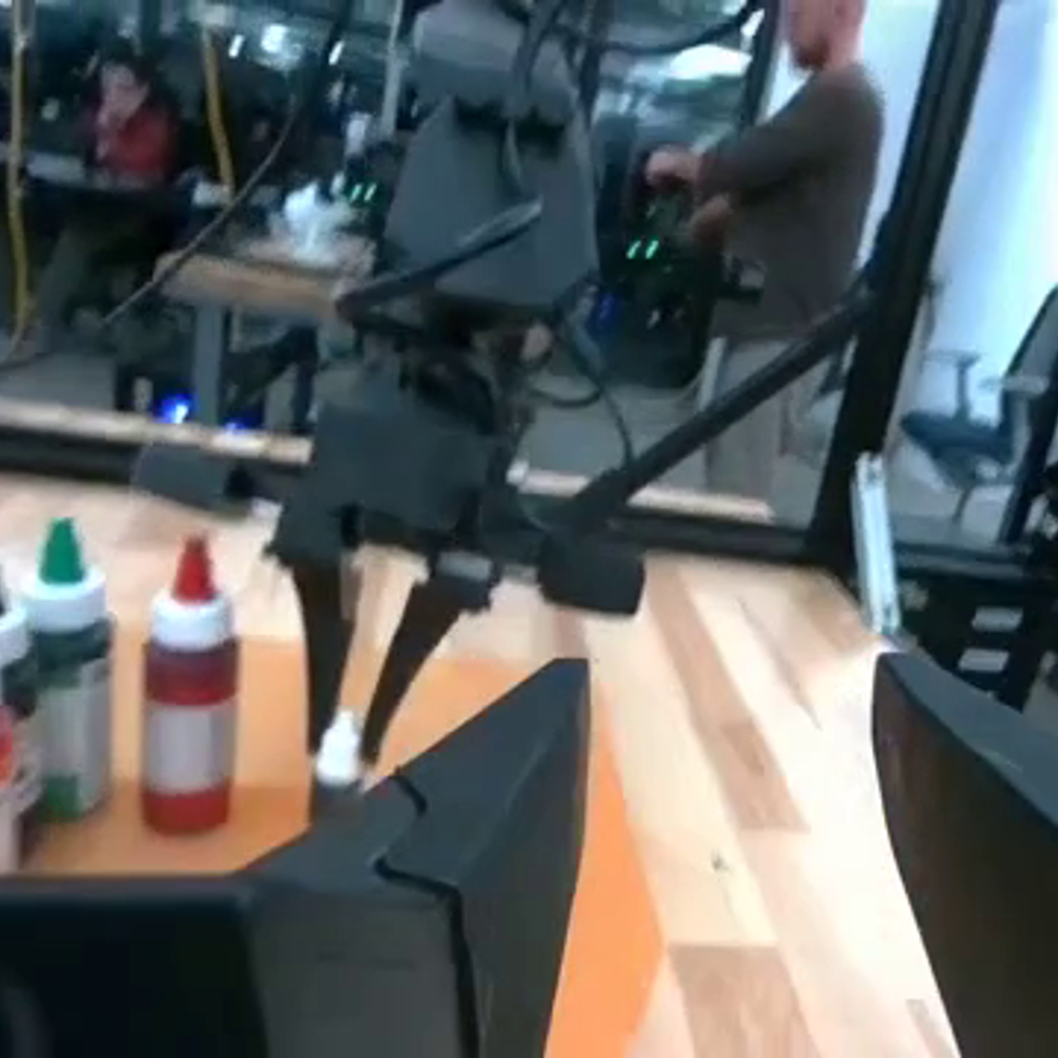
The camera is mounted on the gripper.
[request] distance from camera to the red-capped bottle located at (192, 650)?
[1] 0.09m [2] 0.18m [3] 0.35m
[reply] [3] 0.35m
[request] Tell me how wide the red-capped bottle located at (192, 650) is. Give it in meters. No need to be exact.
[reply] 0.03m
